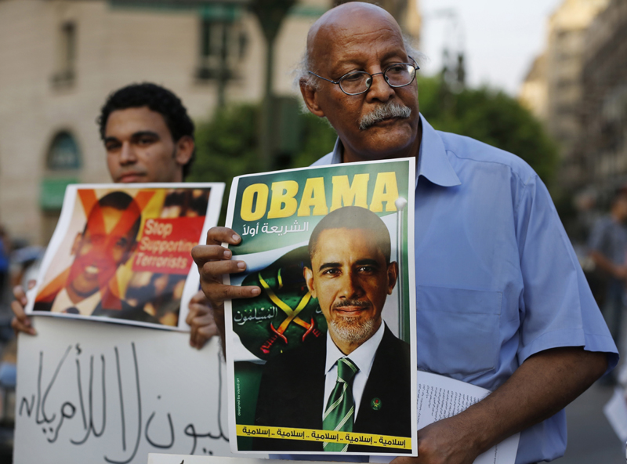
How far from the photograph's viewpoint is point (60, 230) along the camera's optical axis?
236cm

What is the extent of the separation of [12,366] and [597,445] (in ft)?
13.5

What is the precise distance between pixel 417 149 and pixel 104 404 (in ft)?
4.25

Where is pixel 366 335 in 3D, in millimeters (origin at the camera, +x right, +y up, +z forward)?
(108, -211, 1372)

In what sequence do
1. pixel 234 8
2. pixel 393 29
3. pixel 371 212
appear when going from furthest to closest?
pixel 234 8 > pixel 393 29 > pixel 371 212

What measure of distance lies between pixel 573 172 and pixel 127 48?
57.3 m

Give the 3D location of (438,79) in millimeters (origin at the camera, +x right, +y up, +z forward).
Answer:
(3263, 3978, 17516)

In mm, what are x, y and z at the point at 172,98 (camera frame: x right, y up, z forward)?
(-557, 529, 2656)

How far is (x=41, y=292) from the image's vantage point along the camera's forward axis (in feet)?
7.35

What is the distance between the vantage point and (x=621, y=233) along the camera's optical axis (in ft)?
22.9

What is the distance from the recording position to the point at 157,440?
2137 millimetres

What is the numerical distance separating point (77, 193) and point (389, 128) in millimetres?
1236

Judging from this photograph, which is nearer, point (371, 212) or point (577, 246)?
point (371, 212)

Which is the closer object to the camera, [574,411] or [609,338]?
[609,338]

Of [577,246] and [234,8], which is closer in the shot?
[234,8]

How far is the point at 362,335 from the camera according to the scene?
1377 mm

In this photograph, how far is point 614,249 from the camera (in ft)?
22.8

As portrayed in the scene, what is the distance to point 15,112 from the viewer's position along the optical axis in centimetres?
2008

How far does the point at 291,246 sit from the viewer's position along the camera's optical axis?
1455 millimetres

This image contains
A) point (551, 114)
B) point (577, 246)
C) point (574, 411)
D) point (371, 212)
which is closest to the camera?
point (371, 212)

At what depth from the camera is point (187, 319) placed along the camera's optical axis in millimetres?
2111

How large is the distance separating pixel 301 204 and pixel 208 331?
0.78 m

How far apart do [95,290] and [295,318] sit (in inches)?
39.4
